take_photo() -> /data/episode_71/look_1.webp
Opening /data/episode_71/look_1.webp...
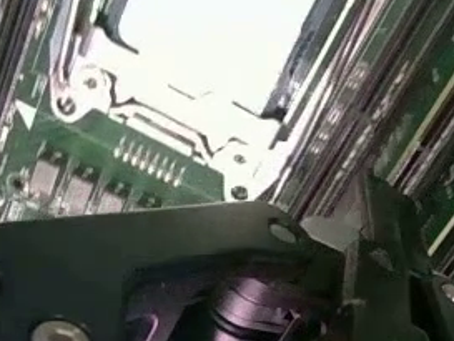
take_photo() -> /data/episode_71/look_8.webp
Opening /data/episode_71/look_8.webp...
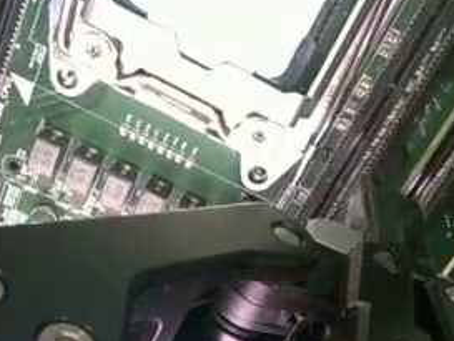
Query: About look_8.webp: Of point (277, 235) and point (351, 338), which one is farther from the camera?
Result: point (277, 235)
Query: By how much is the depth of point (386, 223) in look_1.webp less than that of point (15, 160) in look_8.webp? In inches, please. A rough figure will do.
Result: 2 inches
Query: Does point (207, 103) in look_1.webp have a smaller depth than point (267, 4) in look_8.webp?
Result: no
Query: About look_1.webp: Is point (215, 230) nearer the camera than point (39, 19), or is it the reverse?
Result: point (215, 230)
